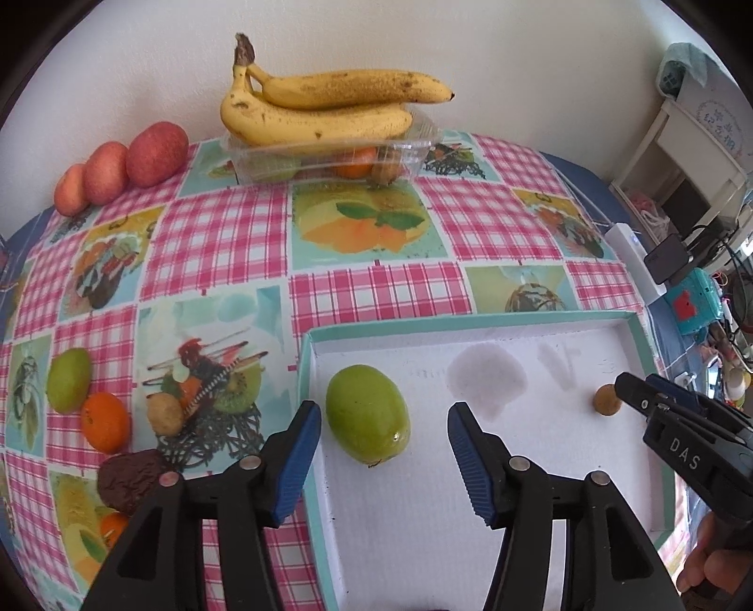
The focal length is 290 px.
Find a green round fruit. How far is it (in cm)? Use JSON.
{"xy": [367, 412], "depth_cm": 12.3}
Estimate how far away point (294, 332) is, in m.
0.171
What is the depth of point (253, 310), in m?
0.171
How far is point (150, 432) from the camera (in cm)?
12.9
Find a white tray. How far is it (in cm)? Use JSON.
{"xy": [398, 537], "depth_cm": 12.8}
